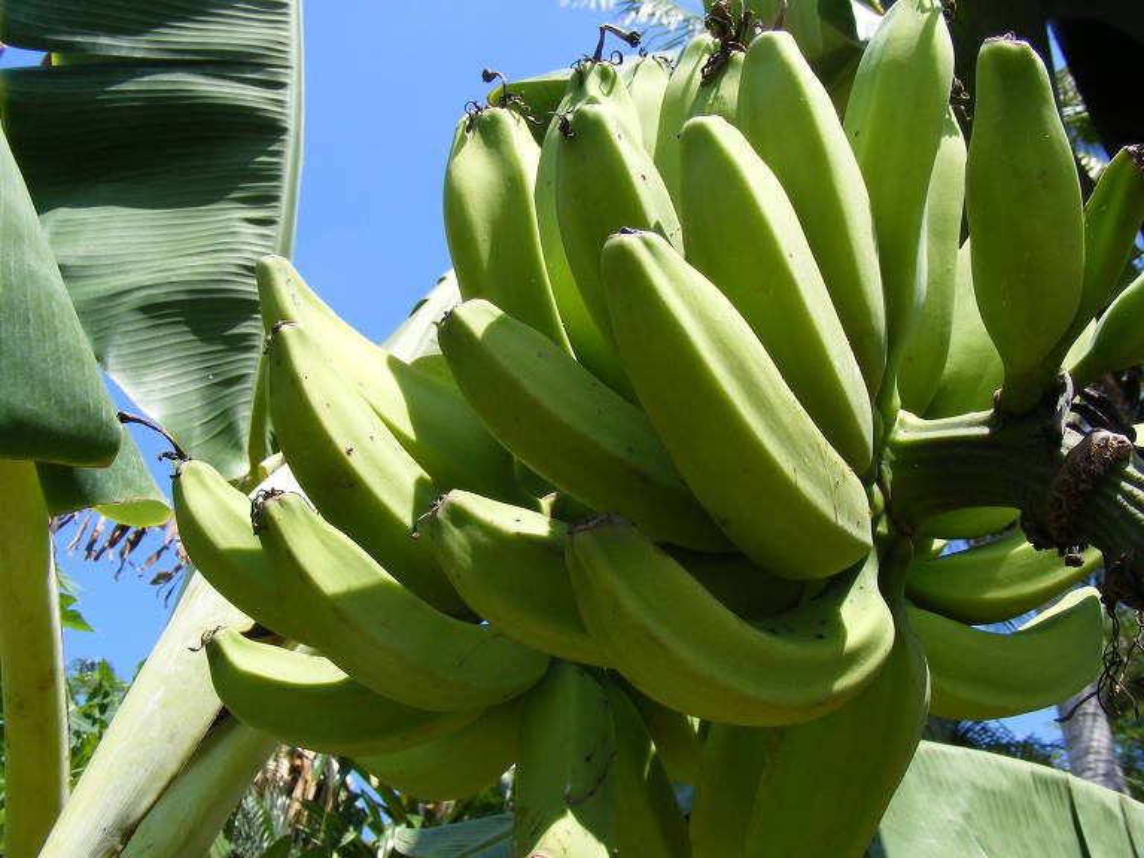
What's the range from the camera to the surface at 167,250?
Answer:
104.8 cm
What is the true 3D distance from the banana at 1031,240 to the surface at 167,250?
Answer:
54.5 cm
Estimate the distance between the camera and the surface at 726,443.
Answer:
72.4 cm
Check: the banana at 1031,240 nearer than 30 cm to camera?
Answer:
No
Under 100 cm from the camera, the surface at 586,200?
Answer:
Yes
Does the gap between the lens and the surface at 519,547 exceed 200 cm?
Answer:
No
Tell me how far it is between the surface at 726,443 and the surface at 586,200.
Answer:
13.0 cm
